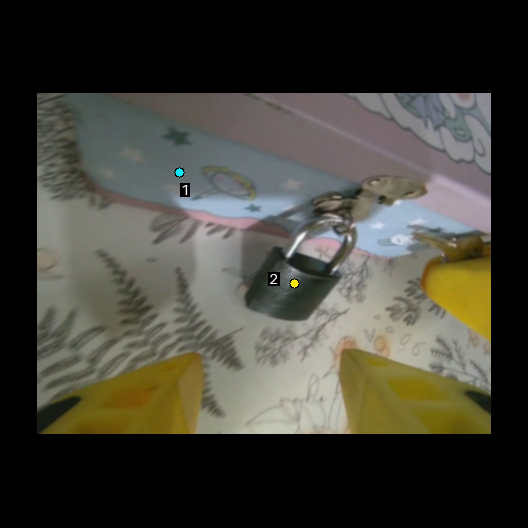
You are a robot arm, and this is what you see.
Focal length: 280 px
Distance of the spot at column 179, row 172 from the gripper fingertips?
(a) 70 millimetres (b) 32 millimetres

(a)

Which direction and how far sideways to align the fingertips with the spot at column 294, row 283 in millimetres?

8 millimetres right

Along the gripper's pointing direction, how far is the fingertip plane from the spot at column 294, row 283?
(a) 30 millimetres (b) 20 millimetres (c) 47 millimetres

(b)

